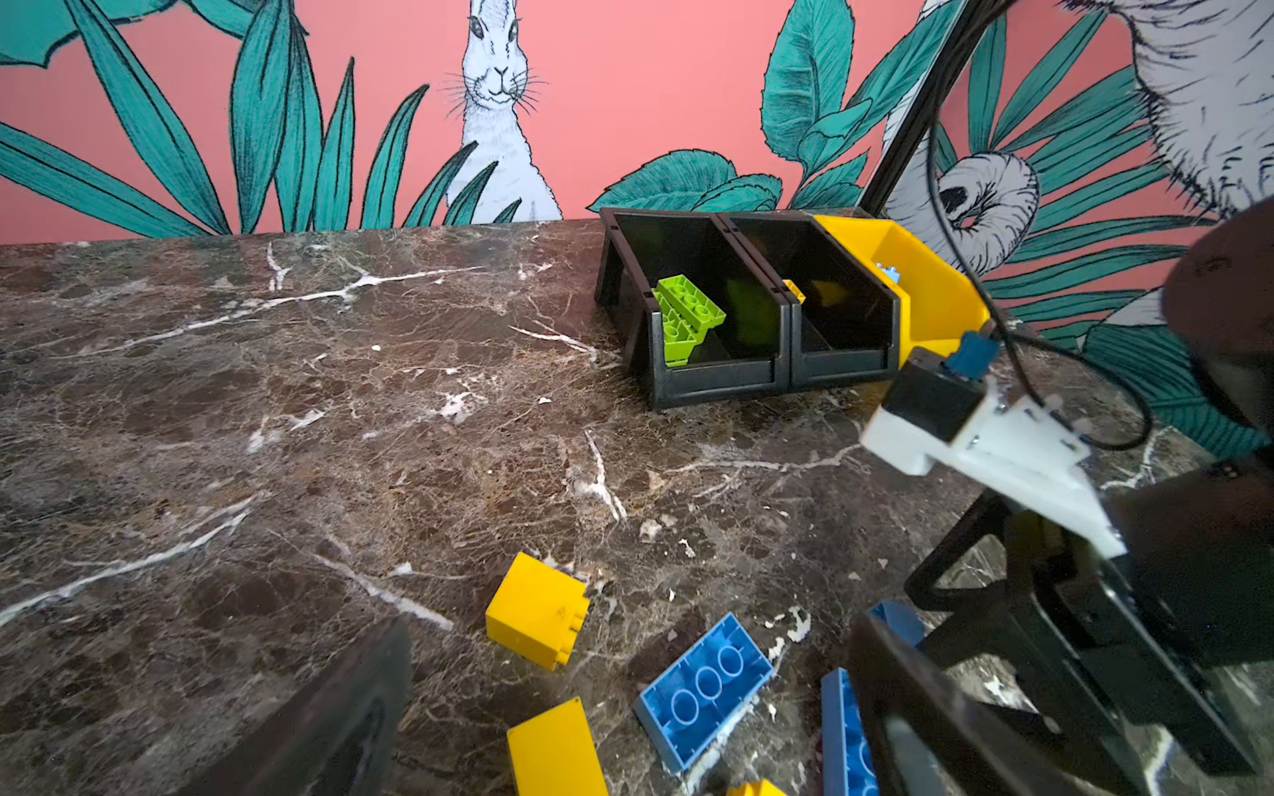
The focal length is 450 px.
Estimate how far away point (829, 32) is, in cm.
58.4
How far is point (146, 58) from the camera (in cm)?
33.9
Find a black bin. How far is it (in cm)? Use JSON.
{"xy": [657, 247], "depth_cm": 43.6}
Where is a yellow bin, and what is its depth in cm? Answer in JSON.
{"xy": [939, 305], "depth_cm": 47.4}
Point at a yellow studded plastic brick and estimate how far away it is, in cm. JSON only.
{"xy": [537, 609], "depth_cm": 21.5}
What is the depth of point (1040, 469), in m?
0.17
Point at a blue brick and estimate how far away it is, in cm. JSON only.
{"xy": [723, 670], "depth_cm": 22.0}
